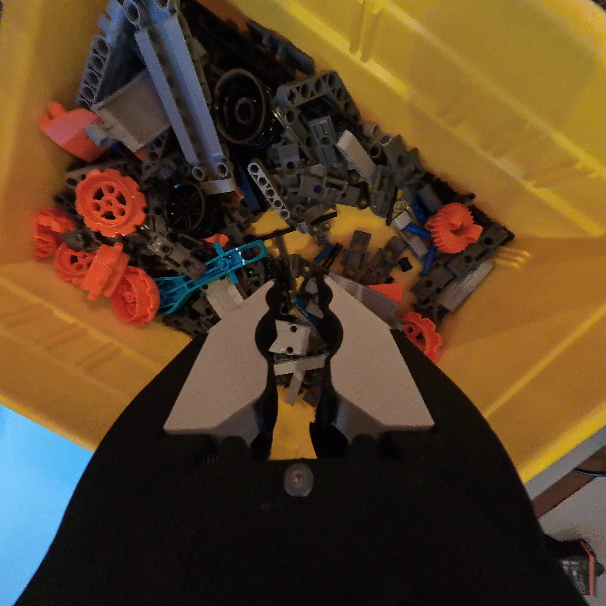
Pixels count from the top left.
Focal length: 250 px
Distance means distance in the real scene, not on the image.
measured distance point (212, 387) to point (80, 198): 0.156m
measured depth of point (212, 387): 0.073m
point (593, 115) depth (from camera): 0.074m
